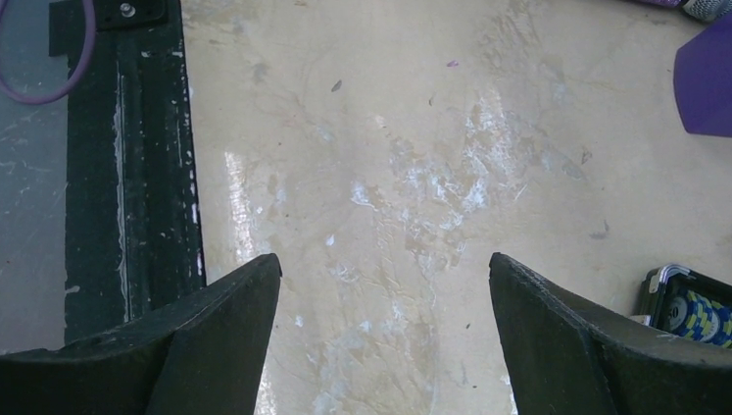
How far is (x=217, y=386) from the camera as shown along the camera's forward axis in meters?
0.09

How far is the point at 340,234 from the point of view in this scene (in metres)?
0.36

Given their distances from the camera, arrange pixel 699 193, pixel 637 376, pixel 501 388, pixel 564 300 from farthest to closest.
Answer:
pixel 699 193
pixel 501 388
pixel 564 300
pixel 637 376

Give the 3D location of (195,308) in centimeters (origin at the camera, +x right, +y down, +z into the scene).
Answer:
(-3.7, 2.2, 9.4)

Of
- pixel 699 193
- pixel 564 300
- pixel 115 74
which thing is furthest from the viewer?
pixel 115 74

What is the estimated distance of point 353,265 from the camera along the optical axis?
356mm

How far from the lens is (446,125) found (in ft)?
1.27

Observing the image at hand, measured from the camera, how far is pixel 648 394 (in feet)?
0.20

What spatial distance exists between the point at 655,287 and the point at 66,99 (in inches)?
21.06

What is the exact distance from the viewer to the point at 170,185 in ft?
1.26

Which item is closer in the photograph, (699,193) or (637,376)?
(637,376)

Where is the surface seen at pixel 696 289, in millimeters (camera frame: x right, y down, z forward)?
(247, 61, 302)

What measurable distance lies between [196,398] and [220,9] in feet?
1.47

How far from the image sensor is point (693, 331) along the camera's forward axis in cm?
28.2

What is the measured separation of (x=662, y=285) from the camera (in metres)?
0.30

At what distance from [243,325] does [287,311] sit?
24.7 centimetres

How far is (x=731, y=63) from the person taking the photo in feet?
1.07

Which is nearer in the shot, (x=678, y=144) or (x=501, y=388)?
(x=501, y=388)

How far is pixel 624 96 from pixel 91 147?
495 millimetres

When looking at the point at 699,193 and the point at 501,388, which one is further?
the point at 699,193

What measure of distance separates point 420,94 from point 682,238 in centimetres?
26.0

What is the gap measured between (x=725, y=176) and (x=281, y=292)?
1.312 ft

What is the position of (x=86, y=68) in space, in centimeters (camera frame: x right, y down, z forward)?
(-27.0, -13.4, 42.2)
